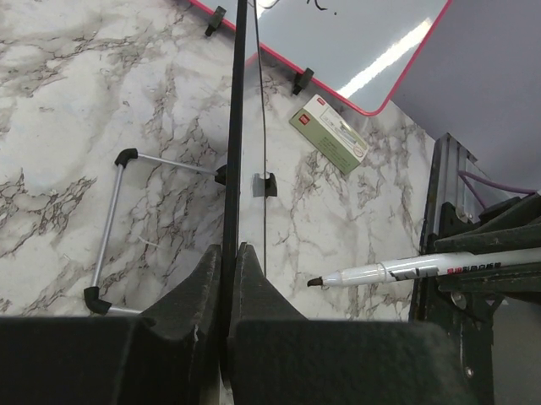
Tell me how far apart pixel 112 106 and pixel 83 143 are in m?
0.058

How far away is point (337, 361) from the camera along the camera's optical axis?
33 millimetres

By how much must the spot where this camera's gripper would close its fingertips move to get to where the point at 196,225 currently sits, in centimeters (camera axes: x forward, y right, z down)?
(20.9, -5.7, 0.2)

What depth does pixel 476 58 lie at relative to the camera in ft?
2.254

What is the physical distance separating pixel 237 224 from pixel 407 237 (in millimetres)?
455

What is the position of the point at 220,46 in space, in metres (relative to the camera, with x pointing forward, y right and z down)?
(0.520, -0.072, -0.222)

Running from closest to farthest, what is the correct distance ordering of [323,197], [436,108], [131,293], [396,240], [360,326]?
1. [360,326]
2. [131,293]
3. [323,197]
4. [396,240]
5. [436,108]

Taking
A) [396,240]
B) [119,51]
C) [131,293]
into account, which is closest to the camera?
[131,293]

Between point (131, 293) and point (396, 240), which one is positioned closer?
point (131, 293)

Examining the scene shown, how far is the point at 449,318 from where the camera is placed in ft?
1.619

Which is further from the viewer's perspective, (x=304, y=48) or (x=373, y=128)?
(x=373, y=128)

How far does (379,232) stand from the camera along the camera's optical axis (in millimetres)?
512

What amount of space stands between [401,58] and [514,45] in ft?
0.838

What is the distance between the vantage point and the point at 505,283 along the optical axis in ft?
0.548

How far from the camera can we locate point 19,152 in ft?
0.968

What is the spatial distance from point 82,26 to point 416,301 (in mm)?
524

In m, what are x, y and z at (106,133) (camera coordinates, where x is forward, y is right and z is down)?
(0.350, -0.162, -0.068)

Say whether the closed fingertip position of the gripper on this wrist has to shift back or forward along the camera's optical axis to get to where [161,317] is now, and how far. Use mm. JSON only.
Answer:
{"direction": "back", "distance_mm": 73}

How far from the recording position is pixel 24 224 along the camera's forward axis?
0.890 feet

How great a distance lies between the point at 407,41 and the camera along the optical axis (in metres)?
0.551

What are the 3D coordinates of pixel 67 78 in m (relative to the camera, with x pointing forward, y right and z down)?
(0.356, -0.205, -0.125)

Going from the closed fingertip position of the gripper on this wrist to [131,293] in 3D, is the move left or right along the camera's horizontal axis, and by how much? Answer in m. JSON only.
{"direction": "left", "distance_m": 0.098}

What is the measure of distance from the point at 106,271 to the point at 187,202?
106 millimetres

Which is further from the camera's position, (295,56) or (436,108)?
(436,108)

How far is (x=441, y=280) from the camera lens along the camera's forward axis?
0.180m

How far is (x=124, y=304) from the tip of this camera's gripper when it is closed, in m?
0.180

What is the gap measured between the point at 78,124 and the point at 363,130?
446 millimetres
